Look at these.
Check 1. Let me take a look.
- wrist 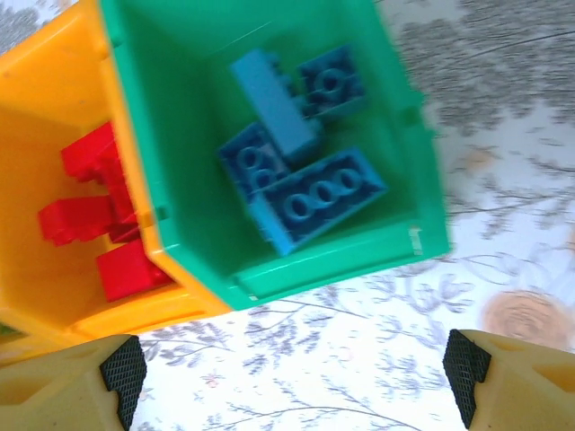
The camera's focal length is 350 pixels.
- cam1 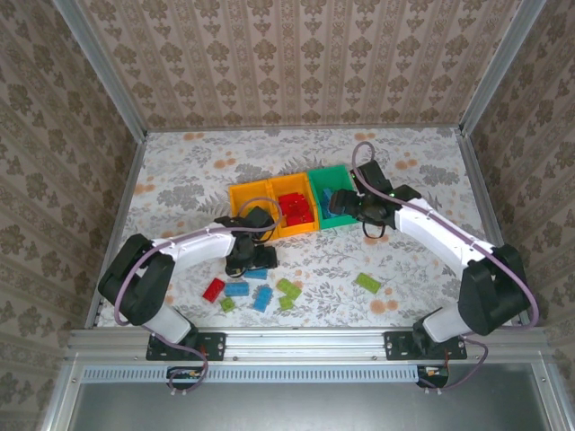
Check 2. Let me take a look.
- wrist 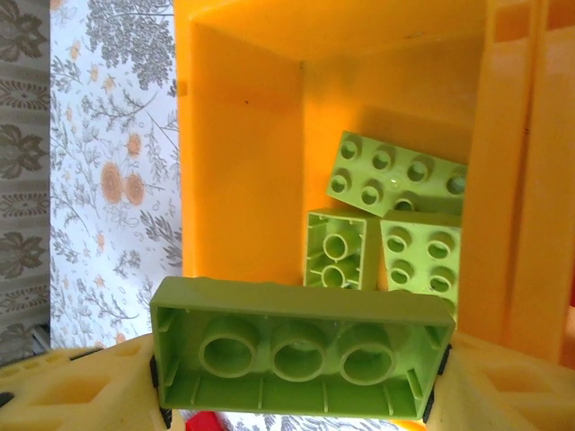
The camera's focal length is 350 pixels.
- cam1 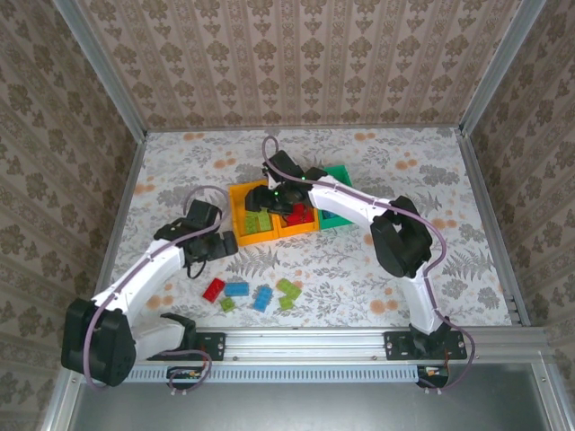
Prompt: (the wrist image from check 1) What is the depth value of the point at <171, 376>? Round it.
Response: 25 centimetres.

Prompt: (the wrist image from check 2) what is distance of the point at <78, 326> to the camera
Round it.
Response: 42 centimetres.

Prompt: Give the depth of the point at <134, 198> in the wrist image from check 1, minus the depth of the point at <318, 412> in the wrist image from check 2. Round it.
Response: 8 centimetres.

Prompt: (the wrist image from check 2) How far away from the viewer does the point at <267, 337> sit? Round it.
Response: 8 centimetres.

